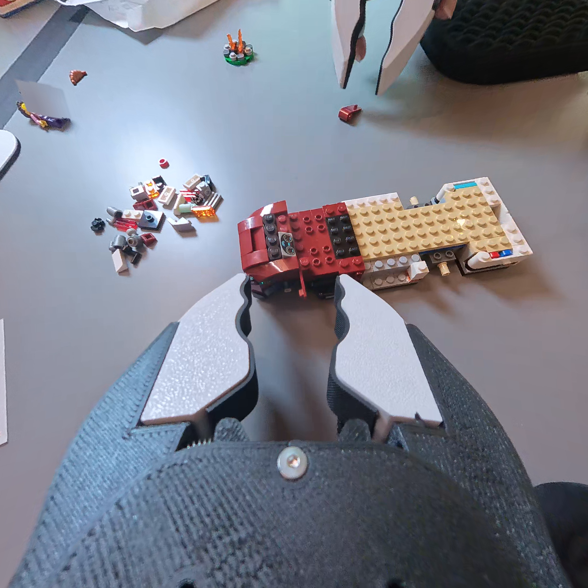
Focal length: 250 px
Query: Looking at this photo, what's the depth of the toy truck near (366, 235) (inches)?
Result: From where the picture was taken, the toy truck near (366, 235) is about 6.4 in away.
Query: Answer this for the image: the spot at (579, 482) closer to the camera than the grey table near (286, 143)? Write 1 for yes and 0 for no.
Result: 1
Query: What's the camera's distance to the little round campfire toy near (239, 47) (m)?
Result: The z-distance from the camera to the little round campfire toy near (239, 47) is 0.264 m.
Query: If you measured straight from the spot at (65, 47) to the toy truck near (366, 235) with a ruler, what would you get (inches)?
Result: In the real scene, the spot at (65, 47) and the toy truck near (366, 235) are separated by 17.1 in, point to point.
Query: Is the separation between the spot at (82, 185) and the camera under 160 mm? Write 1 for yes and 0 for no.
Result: 0
